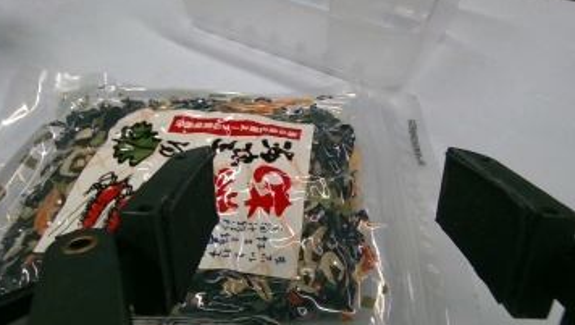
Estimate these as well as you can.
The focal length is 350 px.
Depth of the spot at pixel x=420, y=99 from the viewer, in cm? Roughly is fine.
Depth: 25 centimetres.
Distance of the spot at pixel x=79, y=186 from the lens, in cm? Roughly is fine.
The spot at pixel x=79, y=186 sits about 18 centimetres away.
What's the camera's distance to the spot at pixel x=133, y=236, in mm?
Estimated at 72 millimetres.
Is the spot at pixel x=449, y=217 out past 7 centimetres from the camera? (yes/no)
yes
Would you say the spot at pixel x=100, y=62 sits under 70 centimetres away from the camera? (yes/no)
yes
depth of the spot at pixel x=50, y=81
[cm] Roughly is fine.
Approximately 27 centimetres.
